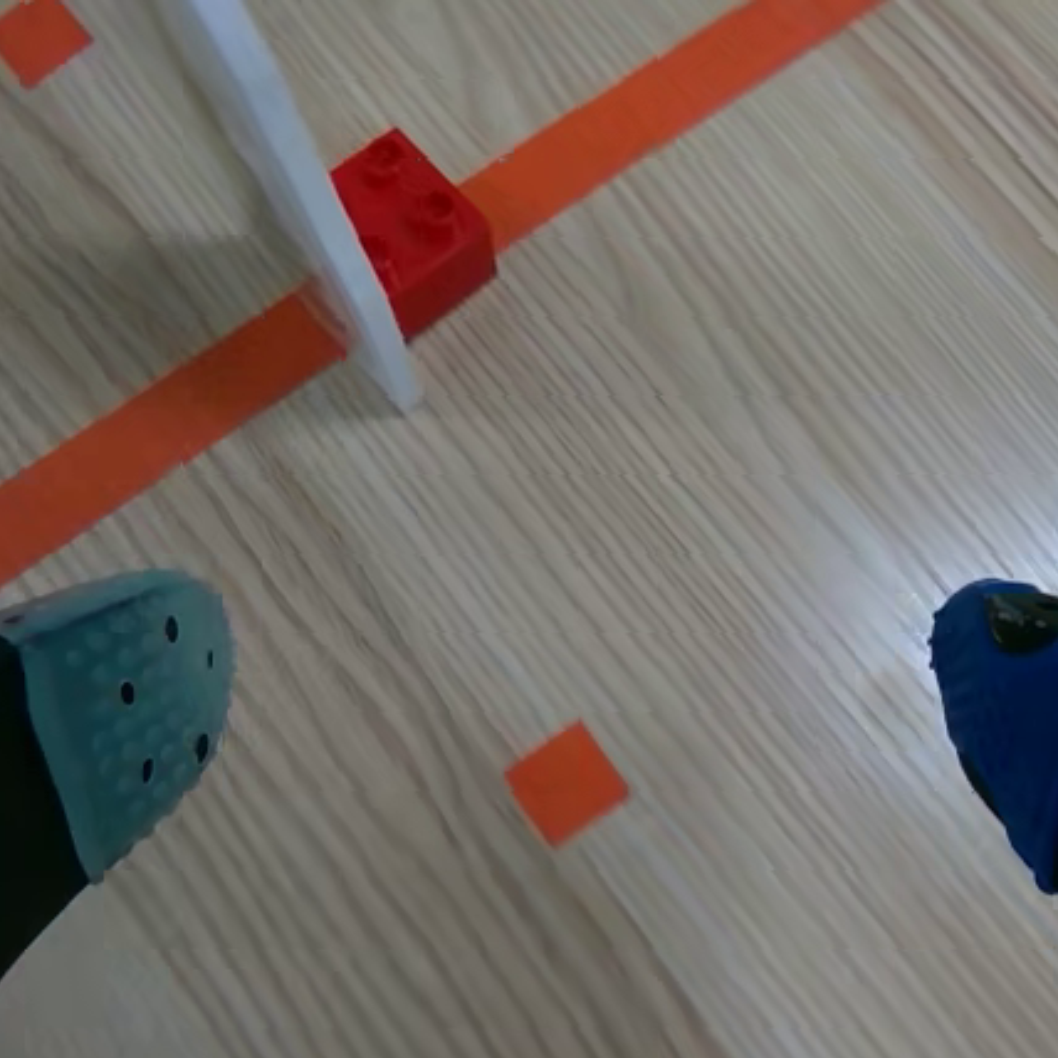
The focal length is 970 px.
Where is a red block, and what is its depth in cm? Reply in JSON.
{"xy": [423, 233], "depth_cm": 20.3}
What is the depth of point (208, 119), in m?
0.23
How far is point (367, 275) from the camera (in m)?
0.17
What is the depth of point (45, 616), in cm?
9.8
